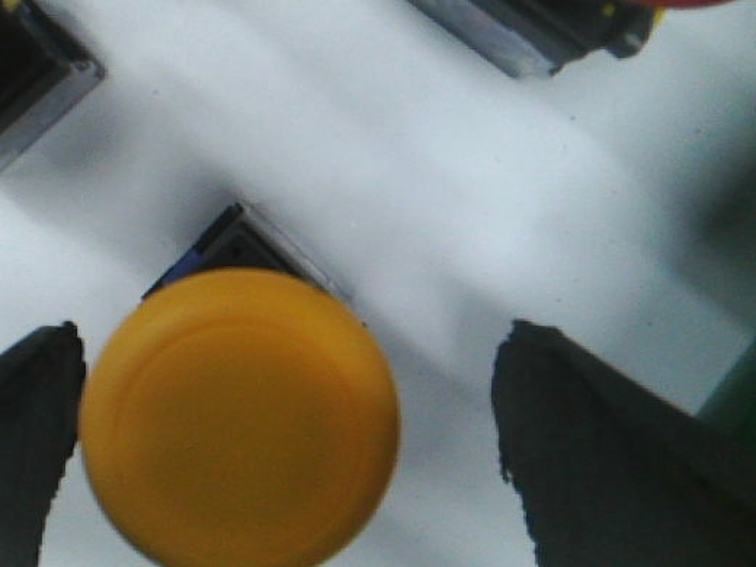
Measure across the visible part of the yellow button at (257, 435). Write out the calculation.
Real size ≈ 3.8 cm
Edges: (100, 357), (381, 497)
Size in the image = √((381 − 100)² + (497 − 357)²) = 314 px
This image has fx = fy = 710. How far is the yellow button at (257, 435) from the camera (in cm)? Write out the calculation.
Distance from the camera = focal length × real size ÷ size in the image = 710 × 3.8 ÷ 314 = 8.6 cm
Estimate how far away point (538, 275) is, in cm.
15.9
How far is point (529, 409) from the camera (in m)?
0.108
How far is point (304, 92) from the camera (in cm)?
15.5
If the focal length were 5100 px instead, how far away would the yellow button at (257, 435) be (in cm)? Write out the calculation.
Distance from the camera = focal length × real size ÷ size in the image = 5100 × 3.8 ÷ 314 = 61.7 cm
